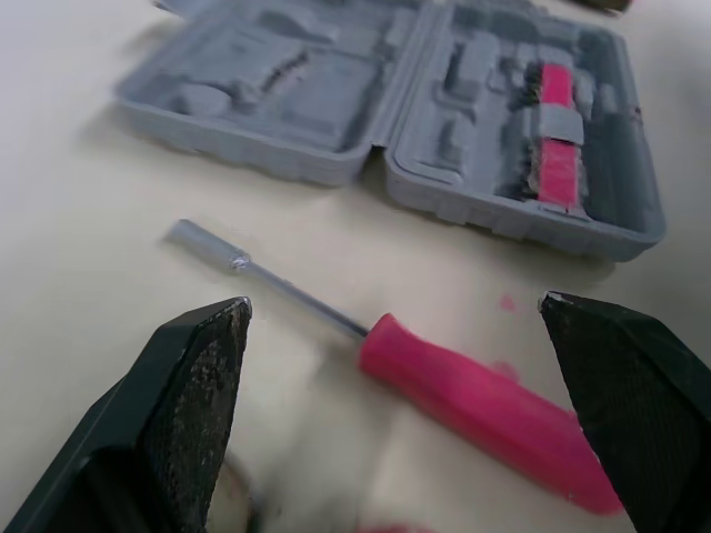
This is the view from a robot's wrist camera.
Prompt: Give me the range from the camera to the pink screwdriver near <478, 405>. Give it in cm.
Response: It's 12.9 cm away.

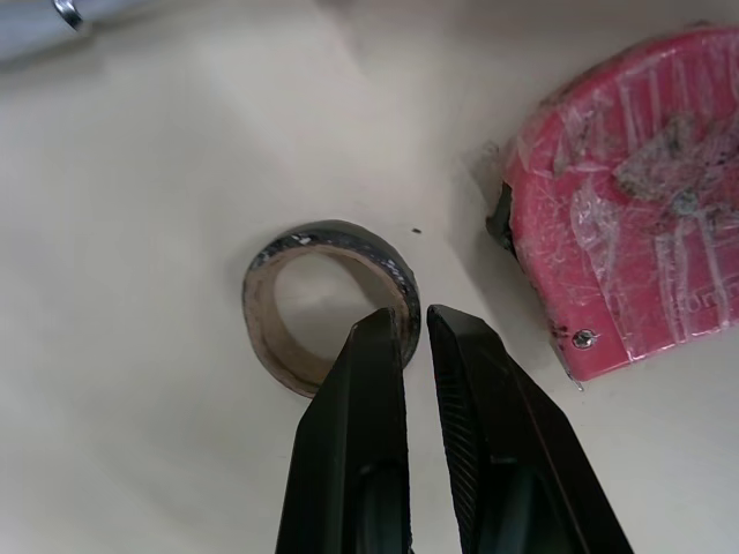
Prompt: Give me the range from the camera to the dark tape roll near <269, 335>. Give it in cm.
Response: It's 10.6 cm away.

